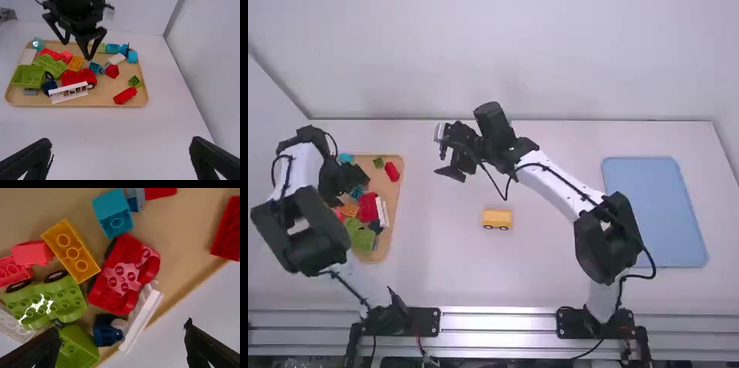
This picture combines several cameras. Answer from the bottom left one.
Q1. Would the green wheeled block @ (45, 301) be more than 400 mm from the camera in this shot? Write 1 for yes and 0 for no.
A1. 0

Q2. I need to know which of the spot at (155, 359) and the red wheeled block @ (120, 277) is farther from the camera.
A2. the spot at (155, 359)

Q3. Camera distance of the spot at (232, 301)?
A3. approximately 22.9 cm

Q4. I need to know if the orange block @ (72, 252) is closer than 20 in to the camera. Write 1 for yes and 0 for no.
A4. 1

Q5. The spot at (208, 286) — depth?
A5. approximately 21.8 cm

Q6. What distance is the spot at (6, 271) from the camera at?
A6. approximately 18.0 cm

